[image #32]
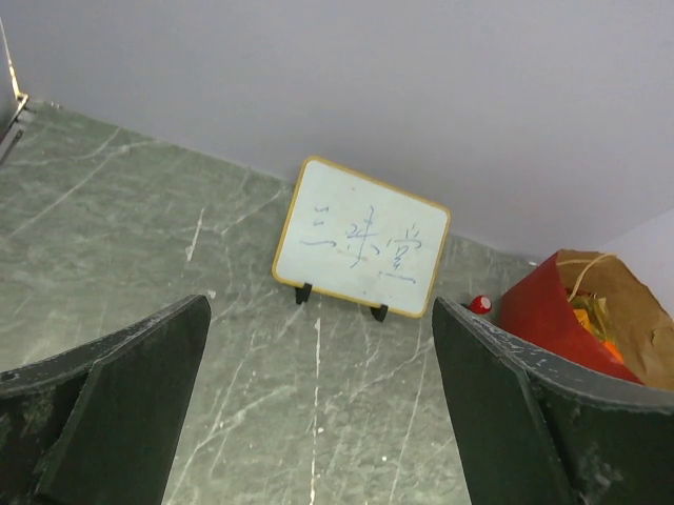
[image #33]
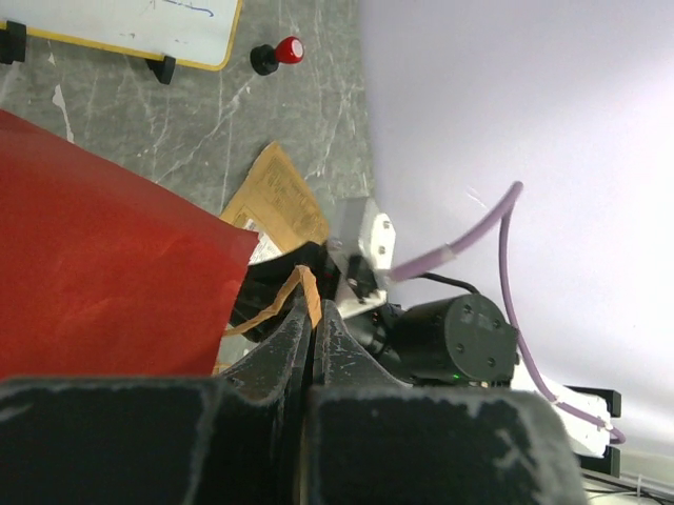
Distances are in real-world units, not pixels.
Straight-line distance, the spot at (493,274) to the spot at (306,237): 414 millimetres.
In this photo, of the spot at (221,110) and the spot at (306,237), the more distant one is the spot at (306,237).
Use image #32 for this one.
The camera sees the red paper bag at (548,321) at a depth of 661 millimetres.
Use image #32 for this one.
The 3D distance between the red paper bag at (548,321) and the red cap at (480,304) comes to 136 millimetres.
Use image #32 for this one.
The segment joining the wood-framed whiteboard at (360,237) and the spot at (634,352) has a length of 552 millimetres.
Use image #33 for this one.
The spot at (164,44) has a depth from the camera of 457 millimetres.
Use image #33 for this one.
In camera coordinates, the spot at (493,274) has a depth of 856 millimetres.
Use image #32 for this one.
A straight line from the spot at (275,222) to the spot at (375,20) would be 363 millimetres long.
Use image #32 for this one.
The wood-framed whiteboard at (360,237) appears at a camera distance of 709 millimetres.
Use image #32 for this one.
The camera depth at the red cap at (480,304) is 777 millimetres.
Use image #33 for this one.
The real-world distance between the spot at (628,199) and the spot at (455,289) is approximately 363 millimetres.
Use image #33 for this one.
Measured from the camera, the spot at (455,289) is 914 millimetres away.
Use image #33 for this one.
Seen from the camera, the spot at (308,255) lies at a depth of 294 millimetres.
